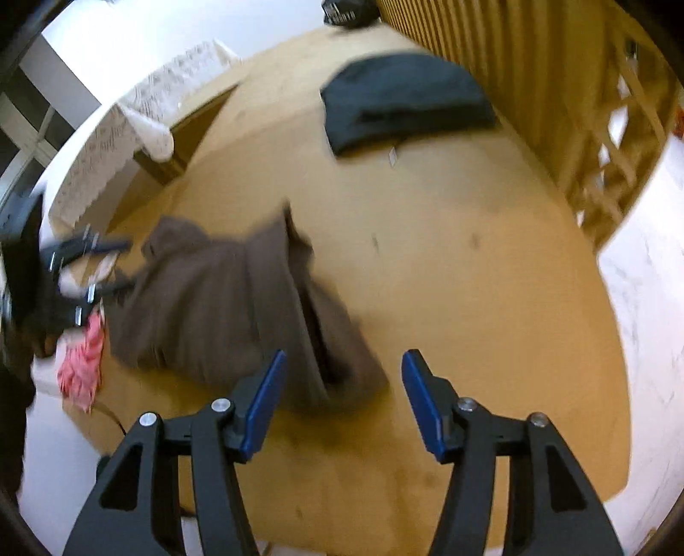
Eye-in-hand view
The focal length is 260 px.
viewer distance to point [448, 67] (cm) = 31.5
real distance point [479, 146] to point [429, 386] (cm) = 33.9
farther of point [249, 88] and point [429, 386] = point [249, 88]
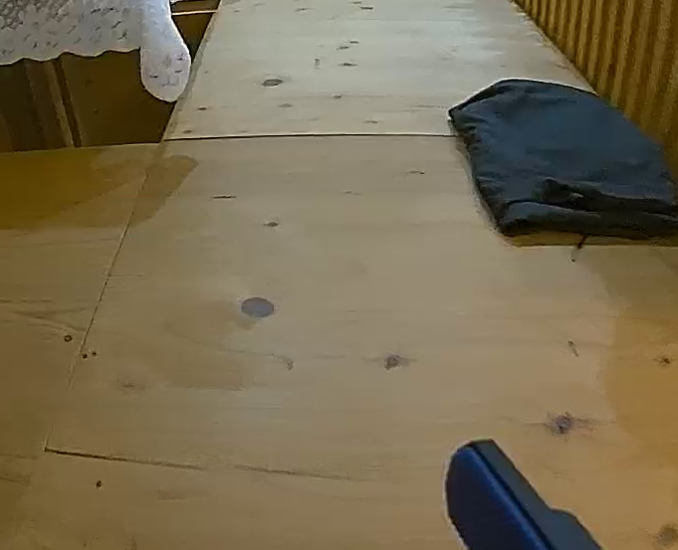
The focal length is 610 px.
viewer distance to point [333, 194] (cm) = 76.1
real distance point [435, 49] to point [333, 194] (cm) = 53.4
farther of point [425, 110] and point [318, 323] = point [425, 110]
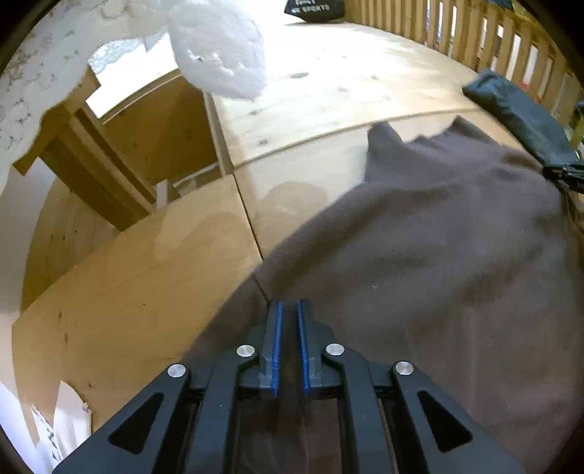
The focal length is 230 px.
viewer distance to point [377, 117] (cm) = 28.1
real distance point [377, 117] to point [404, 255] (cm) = 23.7
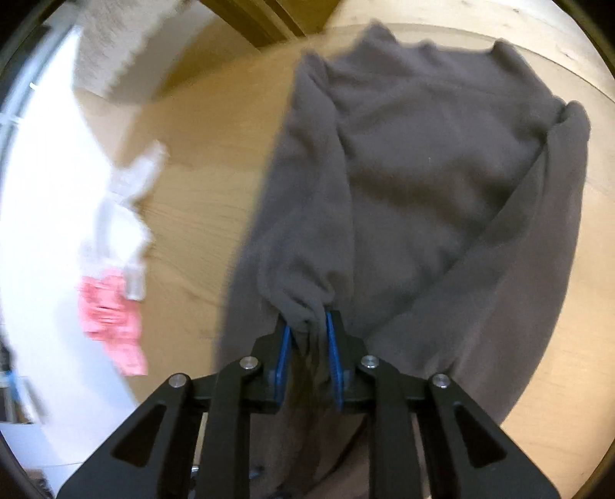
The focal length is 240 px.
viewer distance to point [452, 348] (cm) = 10.5
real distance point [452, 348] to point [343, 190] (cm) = 12.0
